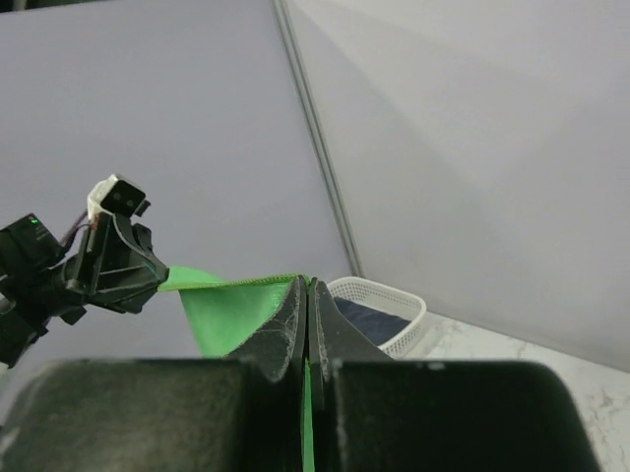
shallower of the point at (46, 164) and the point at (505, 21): The point at (505, 21).
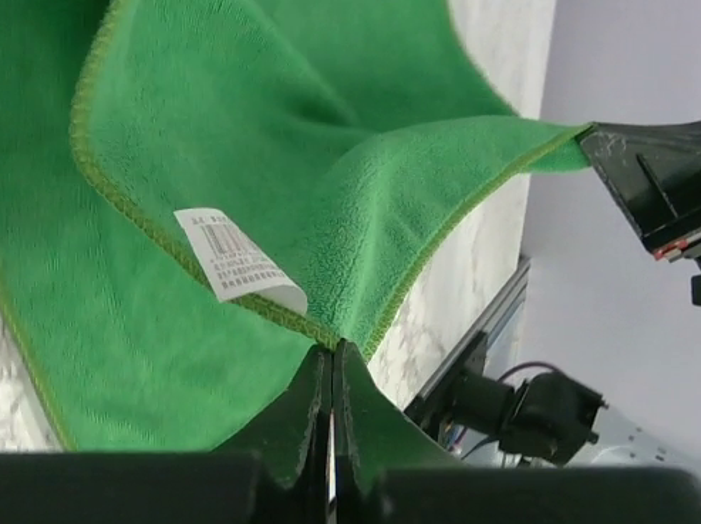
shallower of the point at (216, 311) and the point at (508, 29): The point at (216, 311).
